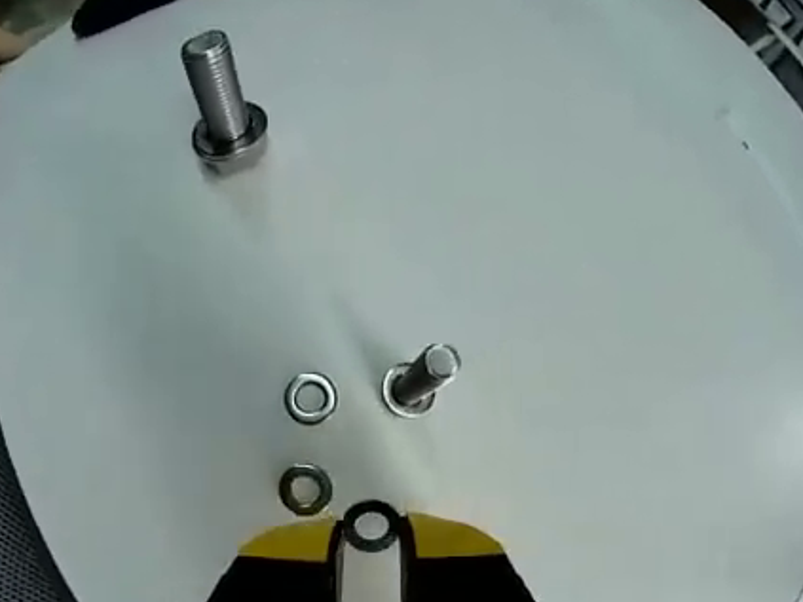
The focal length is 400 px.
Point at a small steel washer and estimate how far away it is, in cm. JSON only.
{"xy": [310, 380], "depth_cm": 14.9}
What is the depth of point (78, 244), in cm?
16.3
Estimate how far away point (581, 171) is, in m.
0.180
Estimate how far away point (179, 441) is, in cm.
14.3
